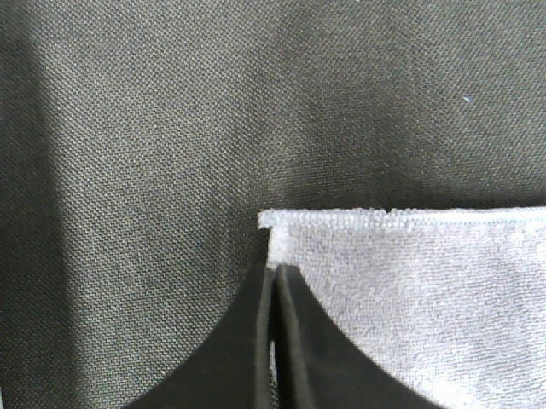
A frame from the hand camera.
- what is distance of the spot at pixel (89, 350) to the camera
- 18.9cm
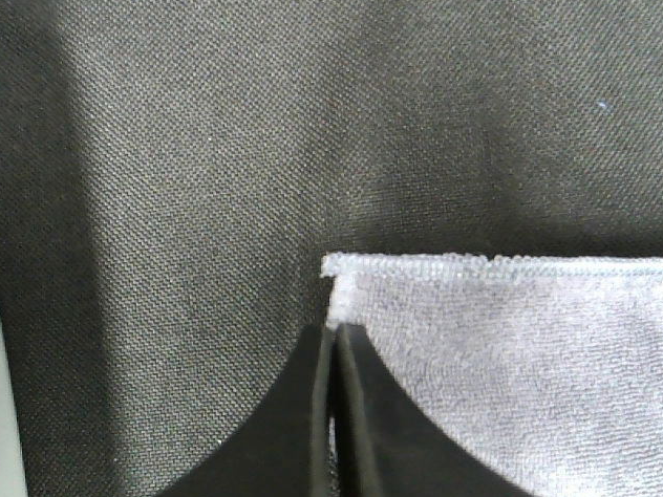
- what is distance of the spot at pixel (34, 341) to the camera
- 19.5cm
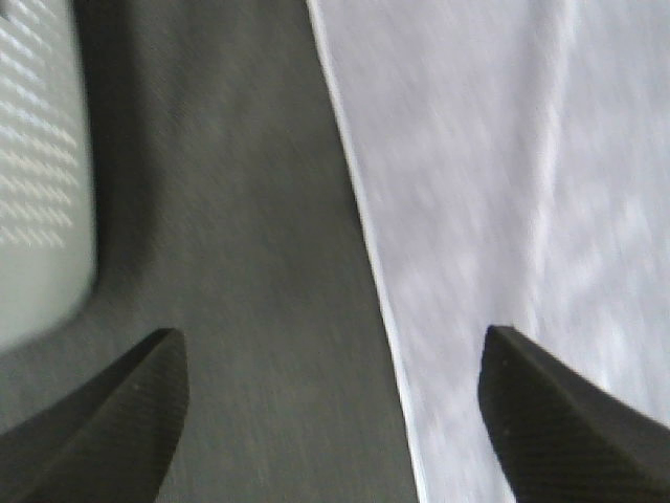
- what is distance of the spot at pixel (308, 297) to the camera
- 30.8cm
